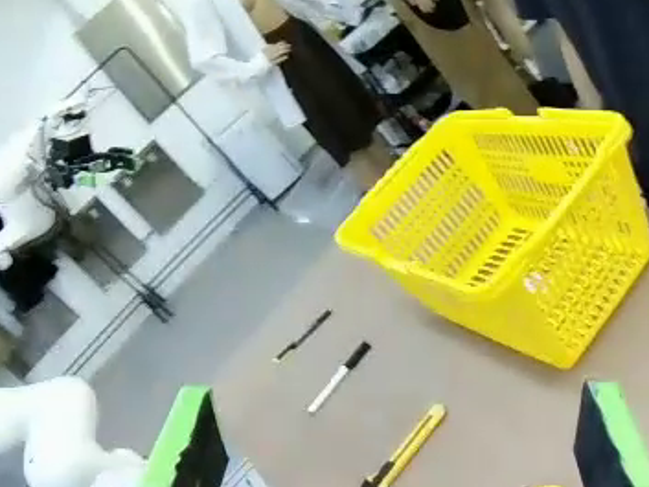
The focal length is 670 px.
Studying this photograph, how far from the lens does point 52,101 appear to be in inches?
156.67

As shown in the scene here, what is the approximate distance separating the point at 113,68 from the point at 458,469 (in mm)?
3881

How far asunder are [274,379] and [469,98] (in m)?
1.566

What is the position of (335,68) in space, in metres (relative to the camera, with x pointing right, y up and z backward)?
(0.036, 0.658, -2.471)

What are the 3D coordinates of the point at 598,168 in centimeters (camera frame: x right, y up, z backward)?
(26.6, 7.2, -61.2)

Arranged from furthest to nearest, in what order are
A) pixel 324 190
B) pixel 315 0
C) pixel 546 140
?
pixel 324 190 → pixel 315 0 → pixel 546 140

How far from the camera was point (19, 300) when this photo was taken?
3.718 metres

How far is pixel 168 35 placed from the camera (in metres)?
4.114

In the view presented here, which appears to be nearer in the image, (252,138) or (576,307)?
(576,307)

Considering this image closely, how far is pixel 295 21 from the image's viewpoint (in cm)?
240.6

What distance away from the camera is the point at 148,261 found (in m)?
4.334

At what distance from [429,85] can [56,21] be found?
2.421m

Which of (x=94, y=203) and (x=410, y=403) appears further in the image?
(x=94, y=203)

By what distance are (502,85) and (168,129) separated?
2.570 meters

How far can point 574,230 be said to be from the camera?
62.9 cm

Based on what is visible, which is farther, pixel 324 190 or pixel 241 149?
pixel 241 149

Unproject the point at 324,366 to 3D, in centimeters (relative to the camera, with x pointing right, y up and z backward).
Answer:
(-0.2, -19.4, -104.5)

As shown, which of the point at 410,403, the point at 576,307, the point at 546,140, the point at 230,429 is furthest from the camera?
the point at 230,429

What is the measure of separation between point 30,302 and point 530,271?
372.6cm

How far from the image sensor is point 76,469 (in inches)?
36.39

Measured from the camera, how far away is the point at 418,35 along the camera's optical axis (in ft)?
7.315

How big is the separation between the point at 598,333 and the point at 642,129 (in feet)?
0.931

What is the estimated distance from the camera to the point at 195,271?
448.3 cm
